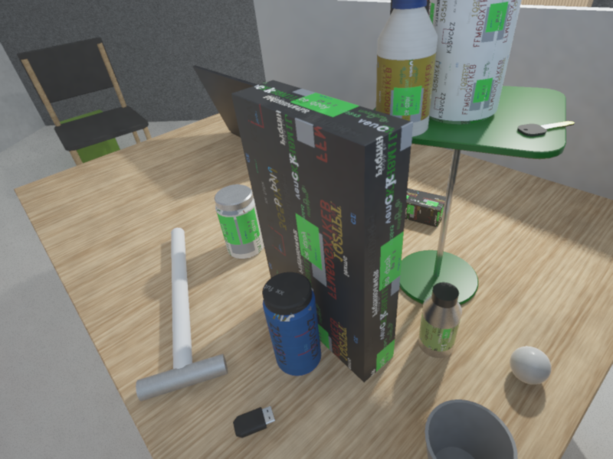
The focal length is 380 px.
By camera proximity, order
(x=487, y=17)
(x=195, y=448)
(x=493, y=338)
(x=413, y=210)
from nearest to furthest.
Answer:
(x=487, y=17) → (x=195, y=448) → (x=493, y=338) → (x=413, y=210)

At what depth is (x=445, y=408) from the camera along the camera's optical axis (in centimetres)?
37.0

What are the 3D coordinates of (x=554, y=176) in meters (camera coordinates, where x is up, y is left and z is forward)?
(0.110, -0.510, 0.775)

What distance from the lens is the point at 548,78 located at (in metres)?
0.701

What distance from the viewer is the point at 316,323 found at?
1.480 feet

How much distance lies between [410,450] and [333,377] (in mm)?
118

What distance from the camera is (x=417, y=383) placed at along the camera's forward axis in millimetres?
466

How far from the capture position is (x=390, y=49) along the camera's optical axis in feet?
1.123

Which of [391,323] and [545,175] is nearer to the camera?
[391,323]

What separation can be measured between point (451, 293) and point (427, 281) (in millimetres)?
145

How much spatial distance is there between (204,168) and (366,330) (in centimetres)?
70.5

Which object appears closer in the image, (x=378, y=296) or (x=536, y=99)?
(x=378, y=296)

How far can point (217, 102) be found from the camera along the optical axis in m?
1.045

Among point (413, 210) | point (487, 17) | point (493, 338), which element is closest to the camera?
point (487, 17)

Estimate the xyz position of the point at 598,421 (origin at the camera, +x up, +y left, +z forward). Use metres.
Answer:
(-0.558, -0.847, 1.094)

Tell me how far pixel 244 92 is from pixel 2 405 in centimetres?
154.8

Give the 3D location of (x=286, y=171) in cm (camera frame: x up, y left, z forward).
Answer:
(5.9, 2.1, 38.3)

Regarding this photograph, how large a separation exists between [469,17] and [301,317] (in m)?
0.334

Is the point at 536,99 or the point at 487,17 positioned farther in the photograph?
the point at 536,99

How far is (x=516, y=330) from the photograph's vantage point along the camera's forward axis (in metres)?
0.512

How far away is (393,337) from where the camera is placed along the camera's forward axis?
46.9cm

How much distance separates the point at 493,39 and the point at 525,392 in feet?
1.280

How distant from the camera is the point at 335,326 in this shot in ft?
1.518
